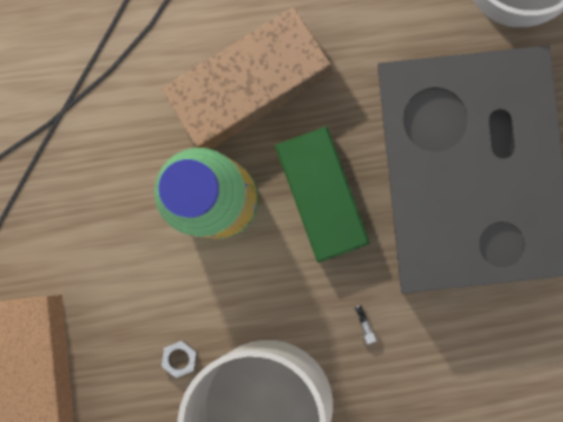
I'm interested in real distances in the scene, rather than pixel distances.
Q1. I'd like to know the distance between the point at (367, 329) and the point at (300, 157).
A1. 0.11 m.

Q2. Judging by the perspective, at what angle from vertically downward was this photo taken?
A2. 5°.

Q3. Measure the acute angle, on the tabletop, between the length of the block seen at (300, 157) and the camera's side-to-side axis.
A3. 70°.

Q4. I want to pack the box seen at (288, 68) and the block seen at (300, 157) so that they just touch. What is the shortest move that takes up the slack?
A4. 0.02 m.

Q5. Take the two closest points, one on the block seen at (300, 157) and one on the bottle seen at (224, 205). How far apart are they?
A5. 0.02 m.

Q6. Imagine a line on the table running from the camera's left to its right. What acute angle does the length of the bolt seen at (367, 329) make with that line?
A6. 69°.

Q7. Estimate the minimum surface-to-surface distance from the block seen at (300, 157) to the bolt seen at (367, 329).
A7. 0.03 m.

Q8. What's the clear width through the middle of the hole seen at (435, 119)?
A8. 0.04 m.

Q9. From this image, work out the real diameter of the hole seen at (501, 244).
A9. 0.03 m.

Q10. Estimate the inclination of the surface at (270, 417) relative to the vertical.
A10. 90°.

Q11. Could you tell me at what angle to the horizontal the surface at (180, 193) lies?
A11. 0°.

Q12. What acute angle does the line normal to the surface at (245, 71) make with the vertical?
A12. 0°.

